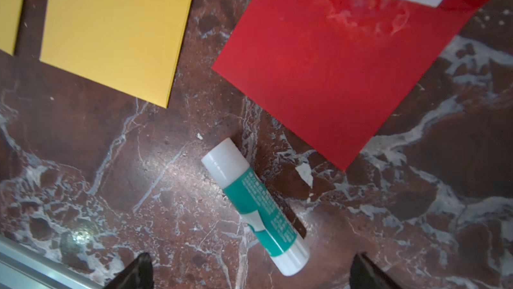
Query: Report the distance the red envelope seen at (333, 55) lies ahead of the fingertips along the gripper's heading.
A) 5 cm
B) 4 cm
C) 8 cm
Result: C
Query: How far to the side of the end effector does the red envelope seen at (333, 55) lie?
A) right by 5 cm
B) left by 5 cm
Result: A
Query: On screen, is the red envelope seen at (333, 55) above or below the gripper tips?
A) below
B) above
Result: B
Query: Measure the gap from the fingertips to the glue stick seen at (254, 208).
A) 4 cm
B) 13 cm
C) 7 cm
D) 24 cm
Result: A
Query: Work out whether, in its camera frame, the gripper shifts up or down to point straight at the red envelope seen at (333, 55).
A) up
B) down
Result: A
